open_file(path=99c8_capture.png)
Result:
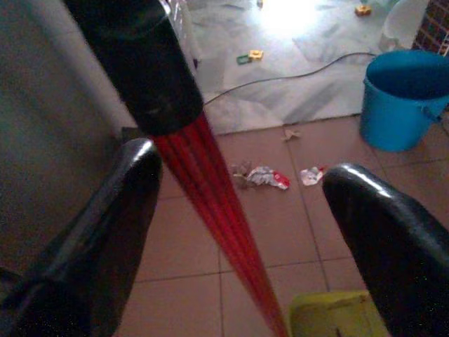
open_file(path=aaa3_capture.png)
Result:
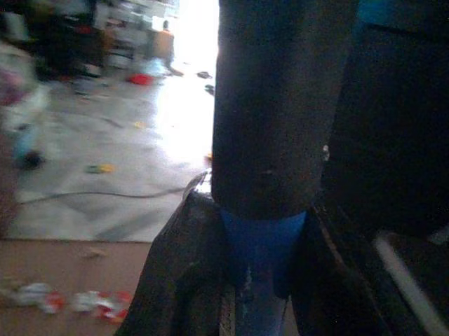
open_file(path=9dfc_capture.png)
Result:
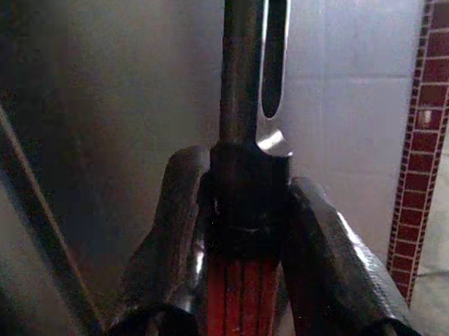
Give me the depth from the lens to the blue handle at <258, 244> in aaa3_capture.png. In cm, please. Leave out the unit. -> 6.5
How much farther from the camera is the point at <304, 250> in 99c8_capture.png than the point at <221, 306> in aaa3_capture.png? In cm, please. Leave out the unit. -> 78.3
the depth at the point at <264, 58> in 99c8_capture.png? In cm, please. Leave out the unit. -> 150.7
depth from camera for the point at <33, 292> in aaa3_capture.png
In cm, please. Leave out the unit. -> 91.6
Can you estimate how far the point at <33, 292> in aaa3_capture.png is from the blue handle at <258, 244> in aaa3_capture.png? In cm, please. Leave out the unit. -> 112.2
